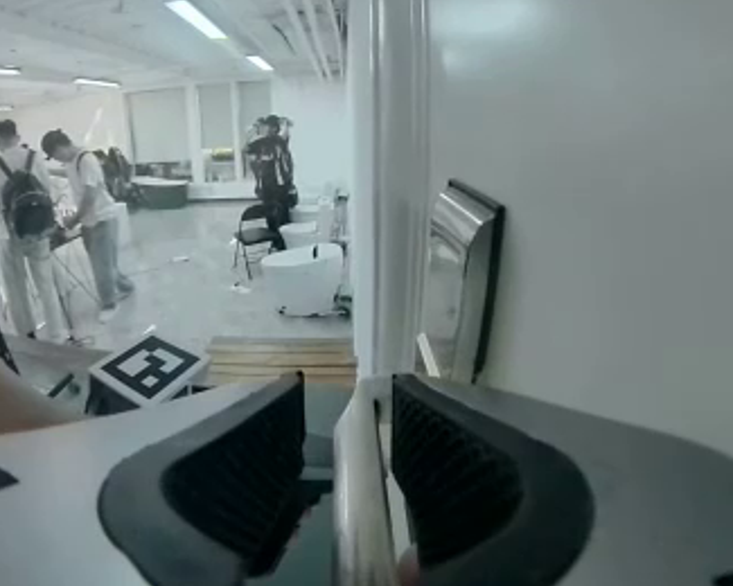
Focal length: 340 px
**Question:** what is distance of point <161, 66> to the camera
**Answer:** Measured from the camera, point <161, 66> is 331.7 centimeters away.

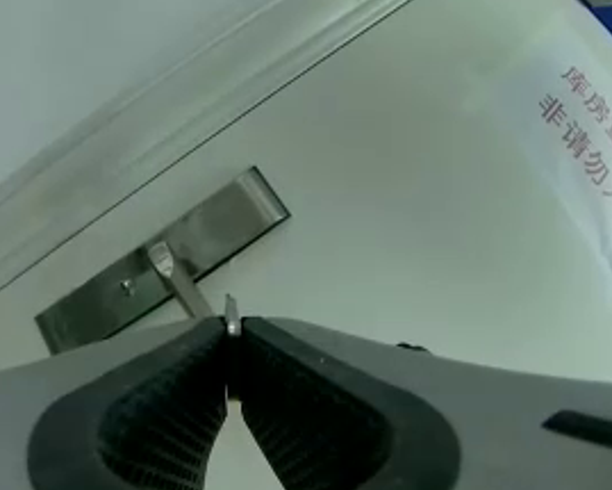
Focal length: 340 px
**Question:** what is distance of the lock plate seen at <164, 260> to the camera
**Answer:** Measured from the camera, the lock plate seen at <164, 260> is 30.9 centimeters away.

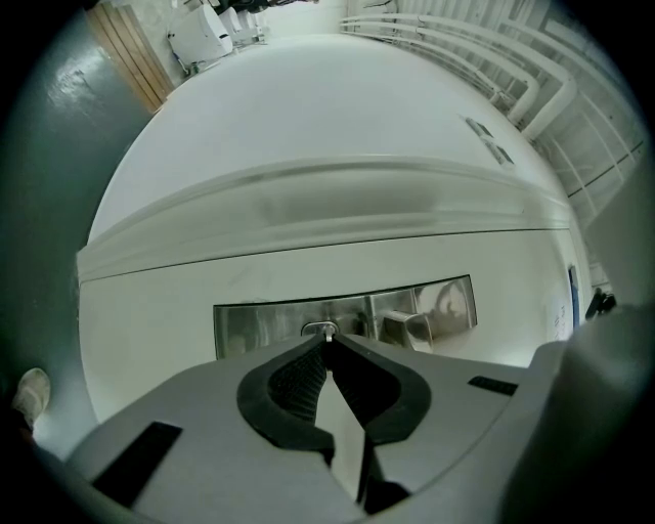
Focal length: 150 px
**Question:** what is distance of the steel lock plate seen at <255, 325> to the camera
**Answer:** Measured from the camera, the steel lock plate seen at <255, 325> is 15.6 centimeters away.

